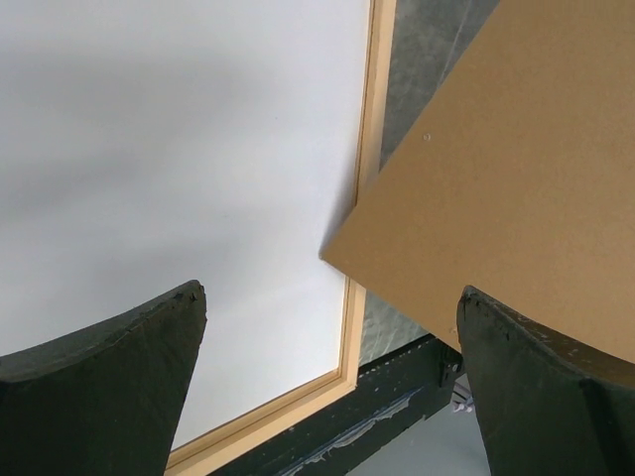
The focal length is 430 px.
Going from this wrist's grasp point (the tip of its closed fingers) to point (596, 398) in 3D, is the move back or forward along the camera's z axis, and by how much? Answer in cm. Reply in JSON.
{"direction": "back", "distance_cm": 8.7}

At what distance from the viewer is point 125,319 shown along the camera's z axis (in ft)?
0.35

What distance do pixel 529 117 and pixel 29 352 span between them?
269mm

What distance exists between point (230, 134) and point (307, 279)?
0.430 ft

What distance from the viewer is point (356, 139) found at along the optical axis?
1.112 feet

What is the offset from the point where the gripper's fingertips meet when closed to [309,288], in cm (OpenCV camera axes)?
(-1.1, 2.2, 19.7)

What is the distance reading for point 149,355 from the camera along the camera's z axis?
0.358ft

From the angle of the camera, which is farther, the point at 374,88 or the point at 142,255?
the point at 374,88

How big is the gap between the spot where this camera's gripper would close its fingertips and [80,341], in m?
0.08

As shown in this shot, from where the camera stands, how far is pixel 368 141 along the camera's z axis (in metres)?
0.33

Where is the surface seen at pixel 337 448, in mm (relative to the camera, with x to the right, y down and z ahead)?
(21, 212, 426)

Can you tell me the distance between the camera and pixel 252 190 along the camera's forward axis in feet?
0.94

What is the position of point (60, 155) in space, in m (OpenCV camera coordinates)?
(-0.121, -0.039, 0.209)

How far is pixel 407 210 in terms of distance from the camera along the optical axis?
0.30 metres

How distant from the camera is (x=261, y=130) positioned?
0.919 feet

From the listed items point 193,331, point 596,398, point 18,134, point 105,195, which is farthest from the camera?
point 105,195

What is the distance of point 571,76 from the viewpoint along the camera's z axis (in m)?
0.24

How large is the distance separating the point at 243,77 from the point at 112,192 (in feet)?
0.33

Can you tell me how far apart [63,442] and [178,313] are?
5.0 centimetres

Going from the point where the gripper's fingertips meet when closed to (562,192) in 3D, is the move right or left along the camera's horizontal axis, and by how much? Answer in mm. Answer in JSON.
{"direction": "right", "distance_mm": 145}

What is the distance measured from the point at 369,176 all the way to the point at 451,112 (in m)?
0.08

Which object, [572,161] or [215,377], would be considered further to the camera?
[215,377]

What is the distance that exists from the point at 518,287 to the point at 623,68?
14.1cm

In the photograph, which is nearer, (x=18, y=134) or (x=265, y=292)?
(x=18, y=134)

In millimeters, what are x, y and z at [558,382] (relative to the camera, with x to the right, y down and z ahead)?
(44, 26, 74)

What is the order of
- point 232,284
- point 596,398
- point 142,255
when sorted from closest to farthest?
1. point 596,398
2. point 142,255
3. point 232,284

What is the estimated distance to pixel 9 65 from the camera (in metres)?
0.19
